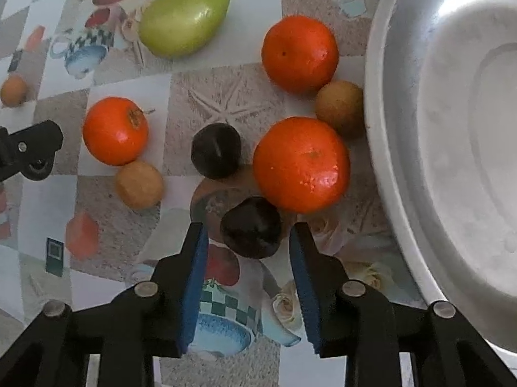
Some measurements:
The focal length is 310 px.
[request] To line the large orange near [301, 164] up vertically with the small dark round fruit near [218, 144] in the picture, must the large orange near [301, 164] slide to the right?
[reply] No
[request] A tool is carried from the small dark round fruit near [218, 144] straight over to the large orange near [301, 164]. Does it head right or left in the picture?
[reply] Right
